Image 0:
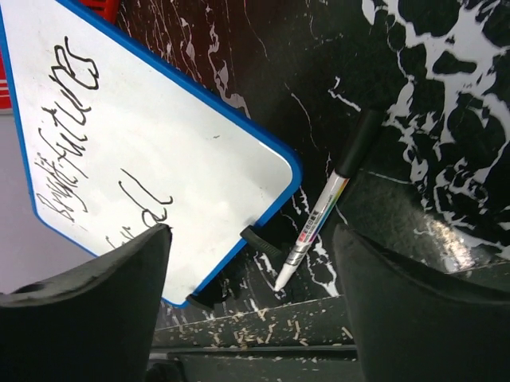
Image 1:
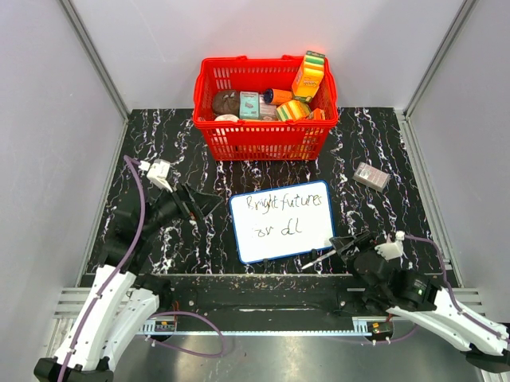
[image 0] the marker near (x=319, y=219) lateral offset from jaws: Right: 4.2 cm.
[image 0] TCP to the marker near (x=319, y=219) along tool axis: 3.8 cm.
